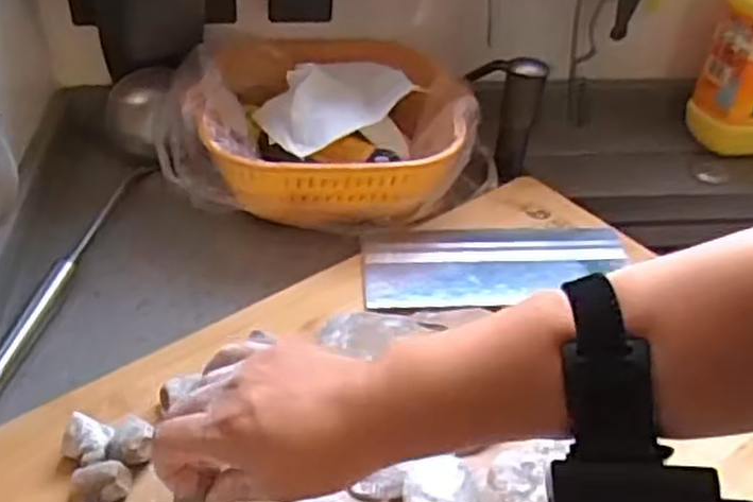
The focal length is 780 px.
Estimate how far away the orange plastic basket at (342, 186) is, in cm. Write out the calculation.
Endpoints: (195, 130), (476, 130)
Actual size ≈ 25.4 cm
Apparent size = 476 − 195 = 281 px
Depth = focal length × actual size / apparent size = 780 × 25.4 / 281 = 70.5 cm
